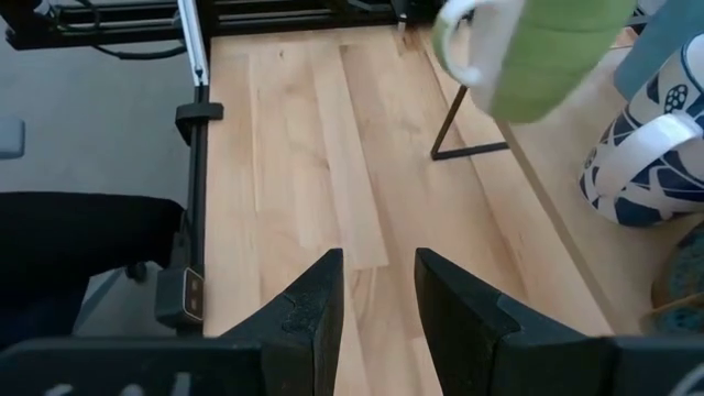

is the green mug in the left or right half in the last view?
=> right
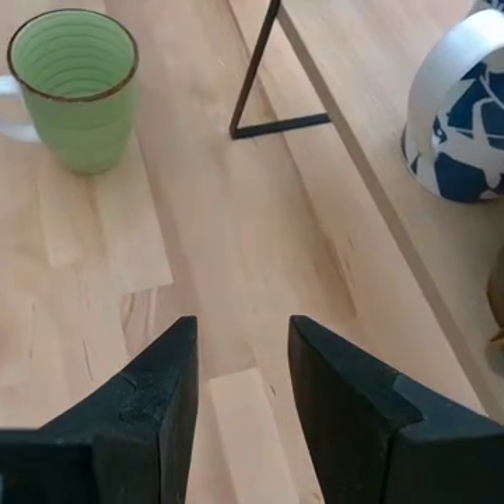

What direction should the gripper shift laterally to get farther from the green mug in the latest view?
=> right
